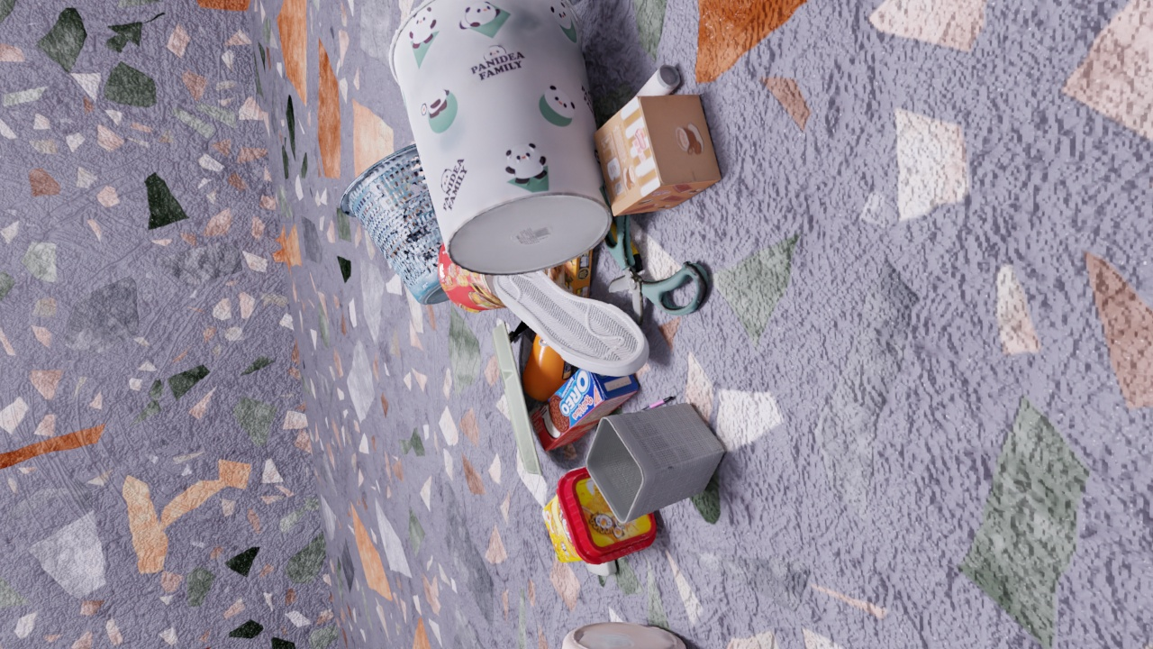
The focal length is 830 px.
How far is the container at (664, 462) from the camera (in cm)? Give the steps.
Edge pixels: (592, 479), (713, 431)
Actual span across the view ≈ 14.2 cm
Apparent span = √((713 - 592)² + (479 - 431)²) = 130 px
Distance from the camera = focal length · actual span / apparent span = 830 · 14.2 / 130 = 90.7 cm
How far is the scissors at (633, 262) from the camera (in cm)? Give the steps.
Edge pixels: (604, 239), (703, 303)
Actual span across the view ≈ 13.1 cm
Apparent span = √((703 - 604)² + (303 - 239)²) = 118 px
Distance from the camera = focal length · actual span / apparent span = 830 · 13.1 / 118 = 92.1 cm
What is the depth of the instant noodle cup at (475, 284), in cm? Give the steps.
Edge pixels: (437, 258), (505, 307)
Actual span across the view ≈ 11.6 cm
Apparent span = √((505 - 437)² + (307 - 258)²) = 84 px
Distance from the camera = focal length · actual span / apparent span = 830 · 11.6 / 84 = 114.6 cm
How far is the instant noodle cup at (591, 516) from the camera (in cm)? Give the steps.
Edge pixels: (543, 515), (655, 515)
Actual span across the view ≈ 14.2 cm
Apparent span = 655 - 543 = 112 px
Distance from the camera = focal length · actual span / apparent span = 830 · 14.2 / 112 = 105.2 cm
